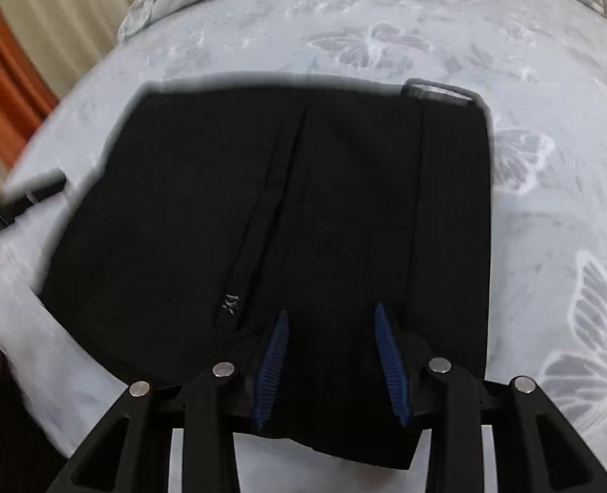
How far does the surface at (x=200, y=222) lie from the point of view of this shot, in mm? 159 mm
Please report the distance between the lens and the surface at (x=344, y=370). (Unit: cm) 11.0 cm
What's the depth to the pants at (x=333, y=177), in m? 0.151 m
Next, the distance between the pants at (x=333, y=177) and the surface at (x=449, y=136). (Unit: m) 0.072 m
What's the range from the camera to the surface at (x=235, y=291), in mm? 137 mm
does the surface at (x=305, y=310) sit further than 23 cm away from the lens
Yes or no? No
